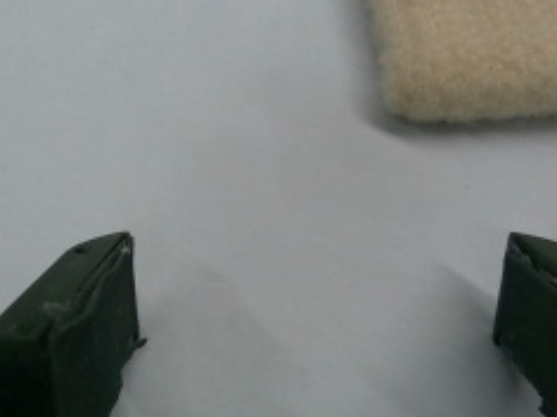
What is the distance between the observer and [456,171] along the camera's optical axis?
0.417ft

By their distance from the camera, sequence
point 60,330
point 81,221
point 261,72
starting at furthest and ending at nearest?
1. point 261,72
2. point 81,221
3. point 60,330

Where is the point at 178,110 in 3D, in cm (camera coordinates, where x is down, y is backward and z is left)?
(-2.6, -13.7, 2.6)

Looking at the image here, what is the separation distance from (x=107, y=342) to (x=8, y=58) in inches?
4.20

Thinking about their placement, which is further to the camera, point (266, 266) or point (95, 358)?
point (266, 266)

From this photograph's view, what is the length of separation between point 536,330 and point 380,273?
39 mm

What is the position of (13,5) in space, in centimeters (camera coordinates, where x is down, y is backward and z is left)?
(-6.2, -15.9, 8.1)

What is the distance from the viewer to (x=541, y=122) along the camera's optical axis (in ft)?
0.45

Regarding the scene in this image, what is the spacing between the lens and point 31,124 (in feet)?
0.44

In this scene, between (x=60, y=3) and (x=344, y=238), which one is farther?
(x=60, y=3)

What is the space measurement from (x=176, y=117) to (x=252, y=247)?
4.4 cm

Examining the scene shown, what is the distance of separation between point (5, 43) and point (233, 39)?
6.6 centimetres

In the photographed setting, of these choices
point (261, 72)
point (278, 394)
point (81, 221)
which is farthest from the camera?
point (261, 72)

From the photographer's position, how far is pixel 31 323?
2.54 inches

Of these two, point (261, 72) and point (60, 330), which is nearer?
point (60, 330)

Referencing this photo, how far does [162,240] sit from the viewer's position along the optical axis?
4.58 inches

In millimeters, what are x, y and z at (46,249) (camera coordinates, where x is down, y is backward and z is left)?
(9, -115, 53)

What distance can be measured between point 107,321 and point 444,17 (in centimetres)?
10.8

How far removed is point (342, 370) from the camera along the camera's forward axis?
10.1cm

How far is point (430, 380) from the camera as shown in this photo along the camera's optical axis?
0.10 meters

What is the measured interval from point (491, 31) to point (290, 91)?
52 mm

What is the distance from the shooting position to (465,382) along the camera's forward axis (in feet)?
0.33

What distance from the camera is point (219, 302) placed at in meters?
0.11
